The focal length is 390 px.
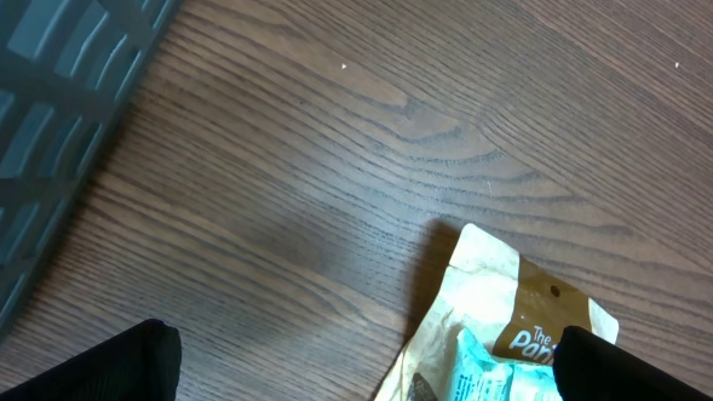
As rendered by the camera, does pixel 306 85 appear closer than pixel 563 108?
Yes

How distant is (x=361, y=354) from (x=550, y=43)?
0.238 metres

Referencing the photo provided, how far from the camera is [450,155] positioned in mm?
250

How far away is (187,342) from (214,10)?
0.626ft

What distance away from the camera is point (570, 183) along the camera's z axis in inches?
10.40

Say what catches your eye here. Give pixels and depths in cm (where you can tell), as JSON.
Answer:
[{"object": "brown paper pouch", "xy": [506, 293], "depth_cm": 21.8}, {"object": "dark mesh basket", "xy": [47, 119]}]

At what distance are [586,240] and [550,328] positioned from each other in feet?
0.265

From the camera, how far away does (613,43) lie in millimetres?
268

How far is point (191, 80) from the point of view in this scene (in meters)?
0.224

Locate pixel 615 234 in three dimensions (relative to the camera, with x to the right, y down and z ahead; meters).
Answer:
(0.182, 0.024, 0.271)

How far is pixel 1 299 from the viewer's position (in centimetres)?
16.2

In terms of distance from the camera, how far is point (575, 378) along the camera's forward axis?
8.6 centimetres

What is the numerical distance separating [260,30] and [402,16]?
87mm

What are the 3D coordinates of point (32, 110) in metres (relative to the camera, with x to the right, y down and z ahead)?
(-0.098, -0.027, 0.120)

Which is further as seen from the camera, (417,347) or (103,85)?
(417,347)

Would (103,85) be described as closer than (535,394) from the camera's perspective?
Yes

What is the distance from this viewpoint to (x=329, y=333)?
0.239 m

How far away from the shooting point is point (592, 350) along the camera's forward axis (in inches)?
3.18
